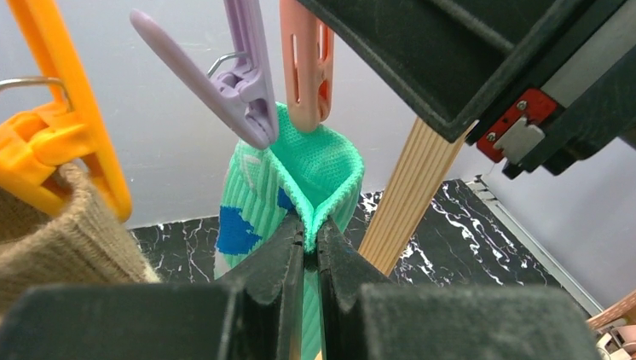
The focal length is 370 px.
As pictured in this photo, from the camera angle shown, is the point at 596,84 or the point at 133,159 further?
the point at 133,159

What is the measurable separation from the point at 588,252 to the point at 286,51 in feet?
2.439

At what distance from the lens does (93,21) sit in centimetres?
38.3

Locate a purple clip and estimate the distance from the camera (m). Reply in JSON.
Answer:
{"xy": [239, 78], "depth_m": 0.117}

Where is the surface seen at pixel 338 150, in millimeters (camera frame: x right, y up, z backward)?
(8, 12, -156)

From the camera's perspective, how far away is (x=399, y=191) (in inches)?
15.22

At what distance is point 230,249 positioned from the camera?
0.174 metres

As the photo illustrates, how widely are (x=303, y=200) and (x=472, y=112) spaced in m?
0.066

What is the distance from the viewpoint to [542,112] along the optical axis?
0.266 feet

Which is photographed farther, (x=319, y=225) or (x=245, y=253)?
(x=245, y=253)

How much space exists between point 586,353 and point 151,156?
0.541 metres

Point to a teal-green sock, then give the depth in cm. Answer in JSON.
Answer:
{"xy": [320, 168], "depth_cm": 16.0}

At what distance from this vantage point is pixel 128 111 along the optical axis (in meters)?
0.456

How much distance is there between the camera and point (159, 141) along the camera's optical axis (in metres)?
0.497

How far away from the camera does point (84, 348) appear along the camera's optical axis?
3.0 centimetres

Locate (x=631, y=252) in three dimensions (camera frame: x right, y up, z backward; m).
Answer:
(0.510, -0.119, -0.595)

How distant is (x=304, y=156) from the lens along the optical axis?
0.162 meters

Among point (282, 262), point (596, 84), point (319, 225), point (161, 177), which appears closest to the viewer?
point (596, 84)

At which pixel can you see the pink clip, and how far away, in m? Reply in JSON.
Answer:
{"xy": [305, 61], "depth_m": 0.138}

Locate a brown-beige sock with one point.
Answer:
(38, 240)

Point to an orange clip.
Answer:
(55, 121)
